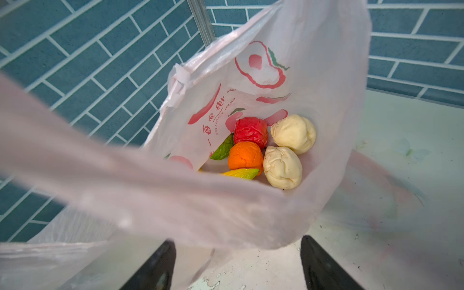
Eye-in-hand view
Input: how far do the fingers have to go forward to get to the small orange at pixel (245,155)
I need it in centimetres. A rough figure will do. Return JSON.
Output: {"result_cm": 18}
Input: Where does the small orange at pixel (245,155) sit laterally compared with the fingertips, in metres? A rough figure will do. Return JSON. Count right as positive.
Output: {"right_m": 0.02}
